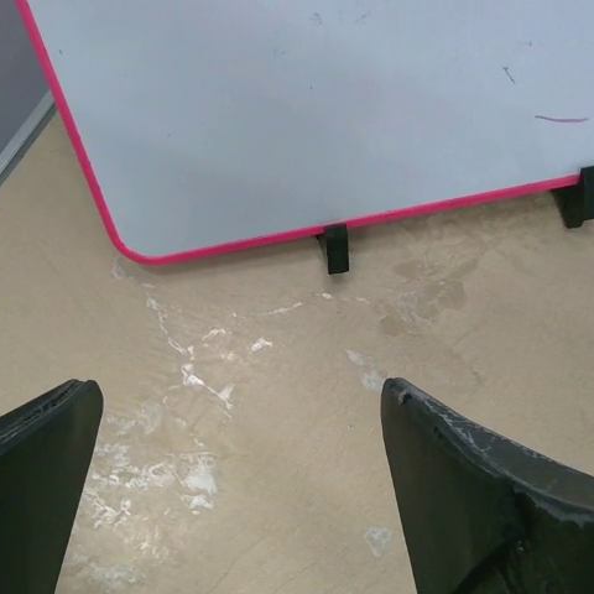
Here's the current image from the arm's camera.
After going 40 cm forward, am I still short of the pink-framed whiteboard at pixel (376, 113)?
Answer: no
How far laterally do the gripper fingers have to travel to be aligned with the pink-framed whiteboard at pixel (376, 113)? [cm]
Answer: right: 6.8 cm
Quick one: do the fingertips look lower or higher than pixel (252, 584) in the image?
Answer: higher
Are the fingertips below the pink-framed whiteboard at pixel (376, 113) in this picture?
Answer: yes
